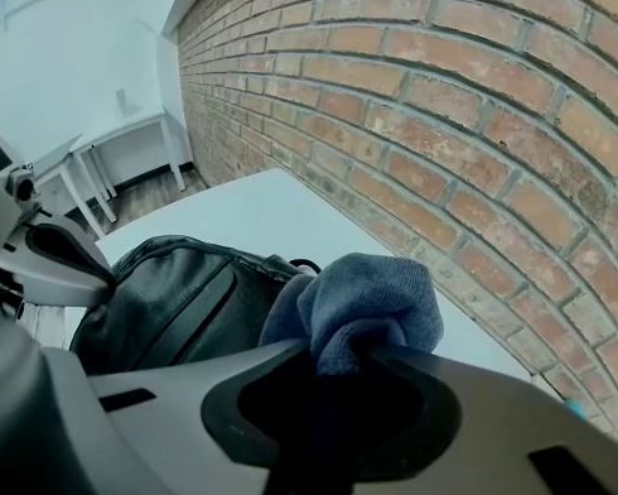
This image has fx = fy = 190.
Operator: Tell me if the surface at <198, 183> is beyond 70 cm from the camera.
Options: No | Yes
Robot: Yes
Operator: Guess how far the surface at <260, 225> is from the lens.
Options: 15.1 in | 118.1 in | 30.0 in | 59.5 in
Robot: 15.1 in
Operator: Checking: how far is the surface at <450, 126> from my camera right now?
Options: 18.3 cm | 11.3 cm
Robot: 18.3 cm
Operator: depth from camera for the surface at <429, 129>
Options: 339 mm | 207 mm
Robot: 207 mm
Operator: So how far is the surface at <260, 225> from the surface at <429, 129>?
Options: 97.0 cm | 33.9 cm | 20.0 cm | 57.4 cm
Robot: 33.9 cm
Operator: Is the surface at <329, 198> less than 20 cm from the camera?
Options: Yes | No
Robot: No
